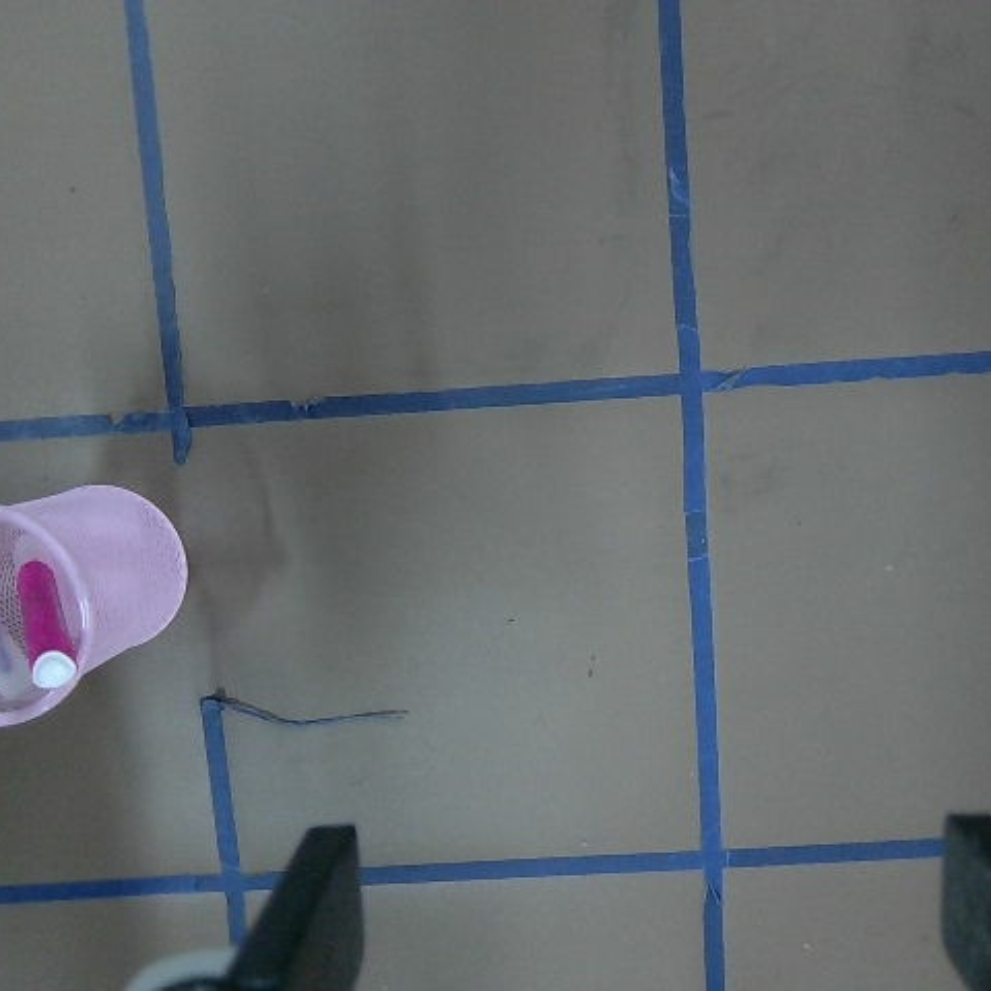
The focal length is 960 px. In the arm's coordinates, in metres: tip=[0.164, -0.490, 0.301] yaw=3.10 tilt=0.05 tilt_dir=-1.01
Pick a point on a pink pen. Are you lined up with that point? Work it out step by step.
Pink pen: at (48, 645)
Going straight down, the gripper lands at: (619, 570)
Error right in the picture ≈ -0.220 m
Error up in the picture ≈ -0.008 m
Picture right, in the arm's axes = (cos(yaw), sin(yaw)) = (cos(3.10), sin(3.10)) = (-0.999, 0.042)
Picture up, in the arm's axes = (-sin(yaw), cos(yaw)) = (-0.042, -0.999)
Move = error right × picture right + error up × picture up = -0.220 × (-0.999, 0.042) + (-0.008) × (-0.042, -0.999) = (0.220, -0.001) m
New position = tip + move = (0.164, -0.490) + (0.220, -0.001) = (0.384, -0.491) m
Distance to move = √(0.220² + (-0.001)²) = 0.220 m
Lined up (within 0.02 m)? 0.220 ≥ 0.02, so no
